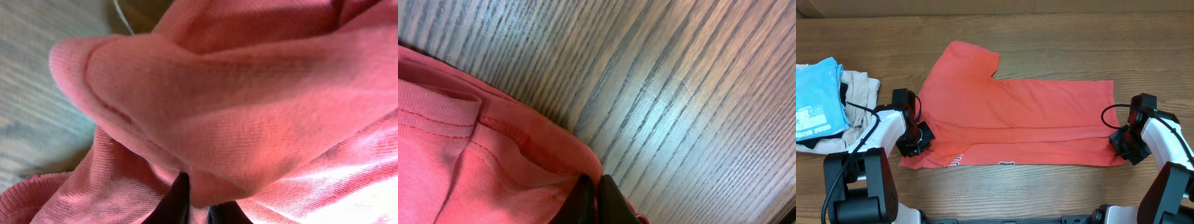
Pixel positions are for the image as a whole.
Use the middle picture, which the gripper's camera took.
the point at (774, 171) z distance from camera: 0.152 meters
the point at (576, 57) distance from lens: 0.102 meters
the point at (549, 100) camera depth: 0.107 meters
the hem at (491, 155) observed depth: 0.106 meters
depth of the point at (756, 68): 0.121 meters
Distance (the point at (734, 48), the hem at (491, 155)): 0.147 meters
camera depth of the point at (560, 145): 0.105 meters
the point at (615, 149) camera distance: 0.123 meters
